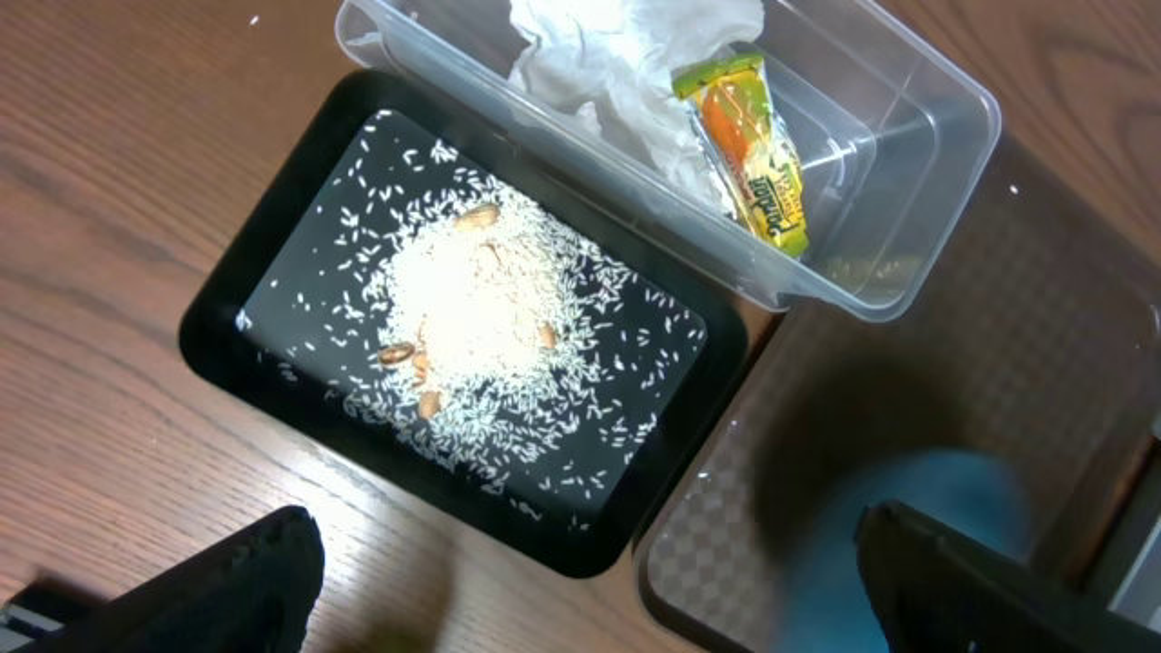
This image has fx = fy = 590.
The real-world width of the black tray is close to 20.9 cm.
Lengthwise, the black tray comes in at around 29.7 cm.
